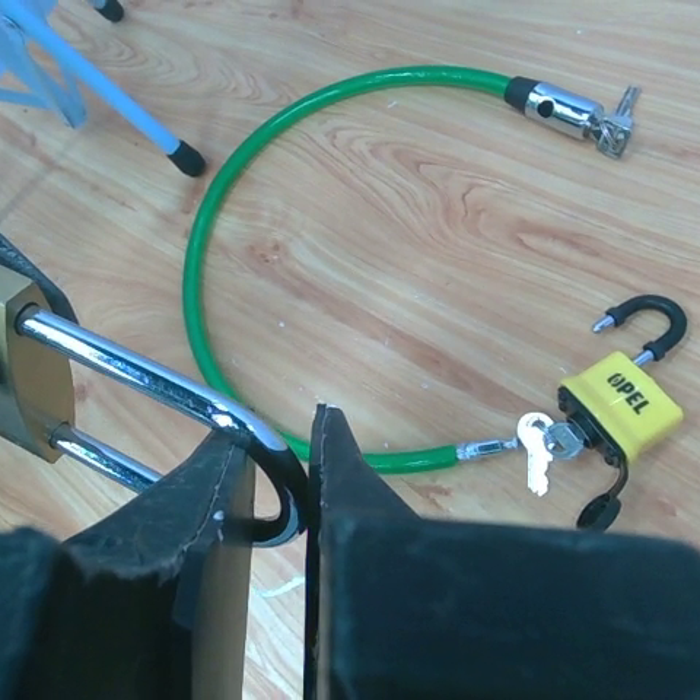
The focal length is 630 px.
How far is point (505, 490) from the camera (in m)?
0.324
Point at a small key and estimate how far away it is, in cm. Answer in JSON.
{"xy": [533, 423], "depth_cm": 32.8}
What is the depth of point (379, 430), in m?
0.360
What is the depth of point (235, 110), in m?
0.494
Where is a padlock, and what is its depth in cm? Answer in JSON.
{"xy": [623, 414], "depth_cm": 28.9}
